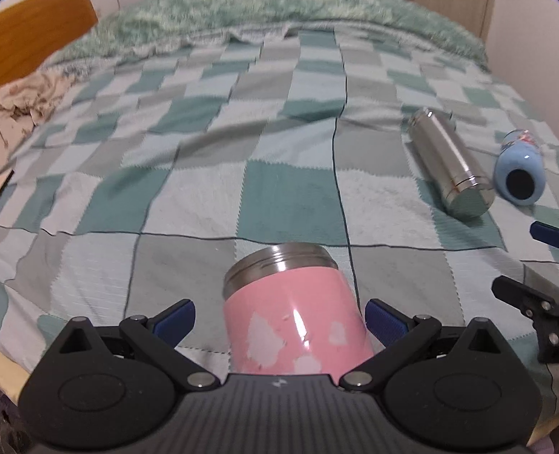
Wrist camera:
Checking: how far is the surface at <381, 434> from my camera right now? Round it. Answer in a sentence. The camera is separated from the surface at <381, 434> by 4cm.
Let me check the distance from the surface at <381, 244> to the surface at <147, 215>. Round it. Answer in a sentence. A string stretched from the surface at <381, 244> to the surface at <147, 215> would measure 24cm.
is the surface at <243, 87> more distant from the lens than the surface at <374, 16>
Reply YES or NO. NO
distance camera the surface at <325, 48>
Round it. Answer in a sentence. The picture puts the surface at <325, 48> at a depth of 58cm.
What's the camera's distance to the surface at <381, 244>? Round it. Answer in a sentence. From the look of it, the surface at <381, 244> is 24cm from the camera.
